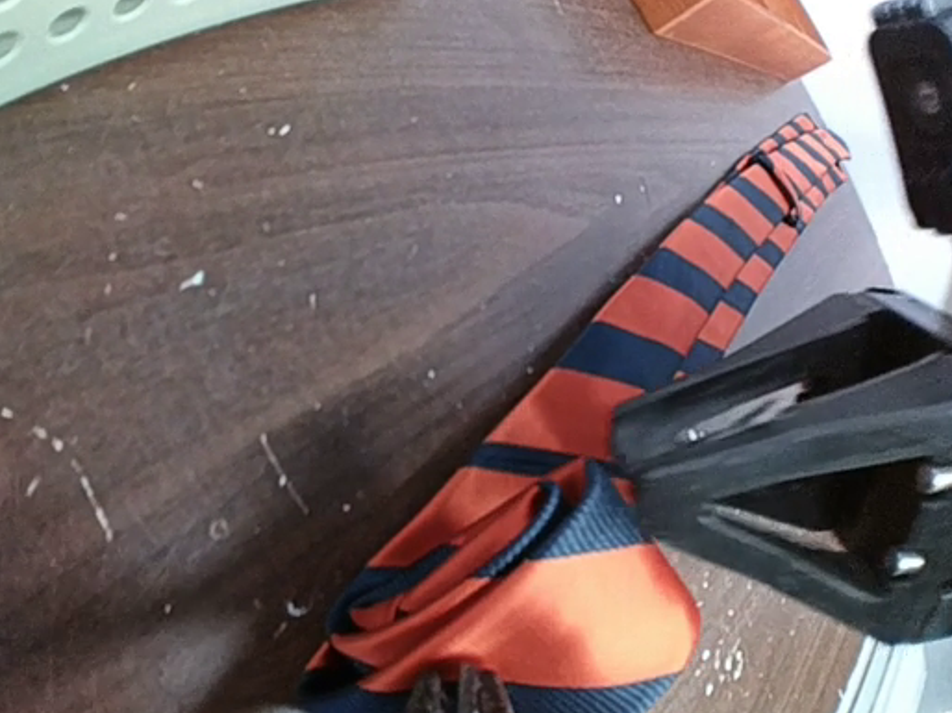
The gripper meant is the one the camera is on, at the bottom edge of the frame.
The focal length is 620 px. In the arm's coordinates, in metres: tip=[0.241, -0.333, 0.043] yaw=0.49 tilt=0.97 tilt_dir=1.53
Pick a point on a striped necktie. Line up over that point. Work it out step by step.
Striped necktie: at (526, 576)
Spot straight below the gripper: (361, 672)
Gap right in the picture: about 0.001 m
Gap up in the picture: about 0.020 m
Picture right, in the arm's axes = (cos(yaw), sin(yaw)) = (cos(0.49), sin(0.49)) = (0.882, 0.471)
Picture up, in the arm's axes = (-sin(yaw), cos(yaw)) = (-0.471, 0.882)
Move = gap right * picture right + gap up * picture up = 0.001 * (0.882, 0.471) + 0.020 * (-0.471, 0.882) = (-0.009, 0.018) m
Goal = tip + move = (0.241, -0.333) + (-0.009, 0.018) = (0.232, -0.315) m
Length of the move = sqrt((-0.009)^2 + 0.018^2) = 0.02012 m
Lined up before the move (within 0.02 m)? 0.02012 >= 0.02, so no
